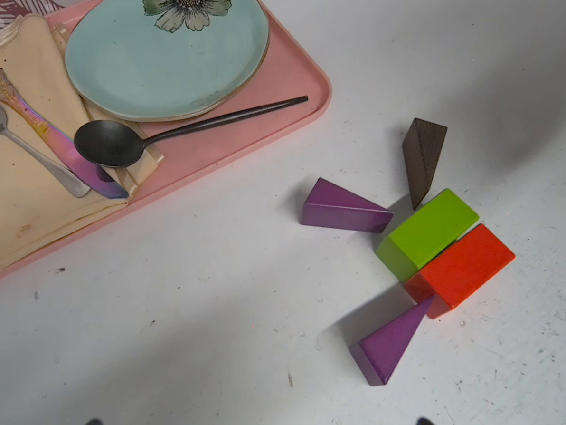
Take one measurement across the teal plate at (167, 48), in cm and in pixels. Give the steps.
Real size ≈ 19.6 cm
Opposite edges: (65, 64), (269, 33)
Apparent size = √((269 - 65)² + (64 - 33)²) = 206 px
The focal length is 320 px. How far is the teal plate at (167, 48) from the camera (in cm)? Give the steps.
Depth = focal length · real size / apparent size = 320 · 19.6 / 206 = 30.4 cm
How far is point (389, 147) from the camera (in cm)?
28.4
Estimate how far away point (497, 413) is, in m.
0.20
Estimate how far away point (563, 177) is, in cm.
26.4
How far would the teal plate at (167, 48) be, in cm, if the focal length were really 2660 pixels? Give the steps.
Depth = focal length · real size / apparent size = 2660 · 19.6 / 206 = 253.1 cm
